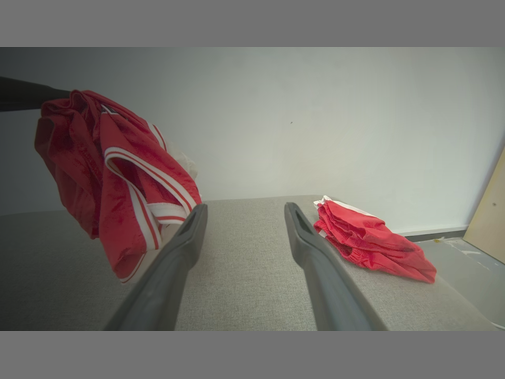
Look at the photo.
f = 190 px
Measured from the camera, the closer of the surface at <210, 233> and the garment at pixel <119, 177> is the garment at pixel <119, 177>.
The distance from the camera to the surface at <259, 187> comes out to seventy centimetres.
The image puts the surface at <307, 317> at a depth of twenty-three centimetres.
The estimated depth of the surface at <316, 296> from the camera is seven centimetres.
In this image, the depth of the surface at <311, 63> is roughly fifty-seven centimetres.
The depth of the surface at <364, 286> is twenty-seven centimetres.
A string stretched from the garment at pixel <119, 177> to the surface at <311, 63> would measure sixty-three centimetres.
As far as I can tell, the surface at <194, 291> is twenty-six centimetres from the camera.
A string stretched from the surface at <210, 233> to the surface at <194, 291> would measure thirteen centimetres.
